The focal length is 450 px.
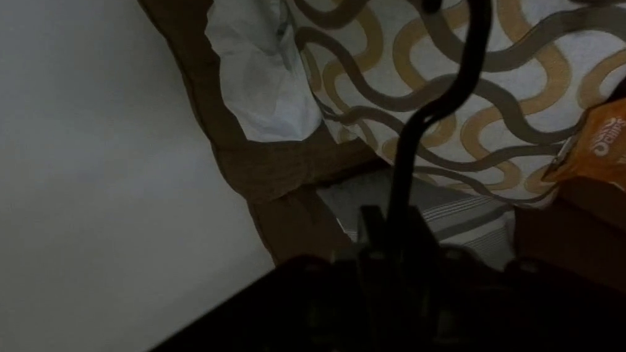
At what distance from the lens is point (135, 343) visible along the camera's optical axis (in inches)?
46.00

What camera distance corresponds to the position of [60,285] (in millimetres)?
990

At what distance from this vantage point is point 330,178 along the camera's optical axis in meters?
0.88

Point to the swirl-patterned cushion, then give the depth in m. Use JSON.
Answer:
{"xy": [524, 73], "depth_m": 0.471}

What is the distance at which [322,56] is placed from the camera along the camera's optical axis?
61.9 cm

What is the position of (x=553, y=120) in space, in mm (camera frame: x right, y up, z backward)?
(264, 61, -504)

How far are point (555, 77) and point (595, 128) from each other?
108 mm

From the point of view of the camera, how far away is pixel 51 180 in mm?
856

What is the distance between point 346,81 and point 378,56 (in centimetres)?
7.4

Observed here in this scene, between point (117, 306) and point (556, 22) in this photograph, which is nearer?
point (556, 22)

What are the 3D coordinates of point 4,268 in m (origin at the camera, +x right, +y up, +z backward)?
(-0.636, -0.190, -0.920)

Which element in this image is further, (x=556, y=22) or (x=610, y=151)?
(x=610, y=151)

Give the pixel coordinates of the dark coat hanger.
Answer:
(466, 73)

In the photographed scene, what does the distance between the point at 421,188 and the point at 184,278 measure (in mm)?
662

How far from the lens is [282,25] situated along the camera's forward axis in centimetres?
66.5

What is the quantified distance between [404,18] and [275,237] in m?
0.62

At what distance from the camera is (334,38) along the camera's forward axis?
1.916 ft

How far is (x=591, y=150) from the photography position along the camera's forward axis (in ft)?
1.79

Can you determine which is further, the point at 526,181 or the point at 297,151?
the point at 297,151
